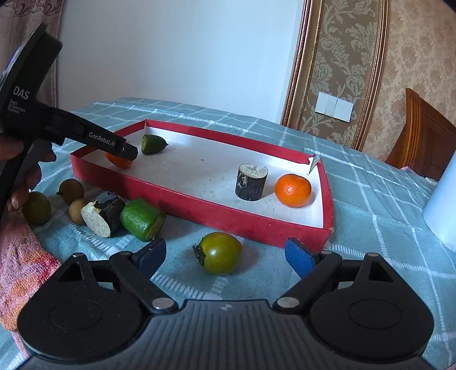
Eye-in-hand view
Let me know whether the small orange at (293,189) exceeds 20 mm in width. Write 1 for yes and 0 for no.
1
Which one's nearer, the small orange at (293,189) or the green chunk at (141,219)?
the green chunk
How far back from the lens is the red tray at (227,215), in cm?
18.5 cm
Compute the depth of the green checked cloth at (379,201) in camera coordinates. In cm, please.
31.3 cm
